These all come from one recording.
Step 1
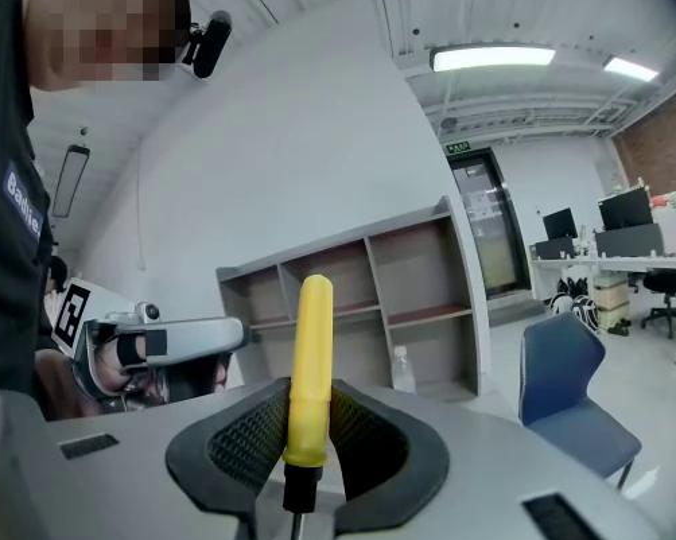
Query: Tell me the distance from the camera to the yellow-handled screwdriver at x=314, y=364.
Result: About 9.7cm from the camera.
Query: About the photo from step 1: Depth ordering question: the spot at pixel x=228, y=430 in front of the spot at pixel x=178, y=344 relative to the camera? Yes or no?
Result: yes
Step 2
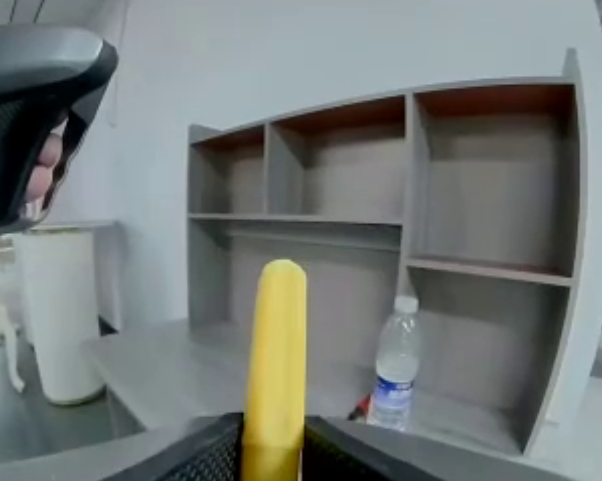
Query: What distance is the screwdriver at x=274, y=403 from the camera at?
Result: About 9.4cm from the camera.
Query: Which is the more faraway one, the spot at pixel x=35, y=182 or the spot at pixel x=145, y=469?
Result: The spot at pixel x=35, y=182.
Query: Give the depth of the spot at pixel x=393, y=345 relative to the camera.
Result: 40.7cm from the camera.
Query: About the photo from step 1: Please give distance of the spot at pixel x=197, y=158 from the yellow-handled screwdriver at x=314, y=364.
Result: ~135.6cm
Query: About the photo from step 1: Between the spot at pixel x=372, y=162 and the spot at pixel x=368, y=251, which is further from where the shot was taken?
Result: Probably the spot at pixel x=372, y=162.
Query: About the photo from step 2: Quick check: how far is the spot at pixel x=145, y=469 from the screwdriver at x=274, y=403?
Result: Approximately 4.8cm.
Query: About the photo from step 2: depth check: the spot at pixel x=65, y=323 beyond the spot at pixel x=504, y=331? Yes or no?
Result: yes
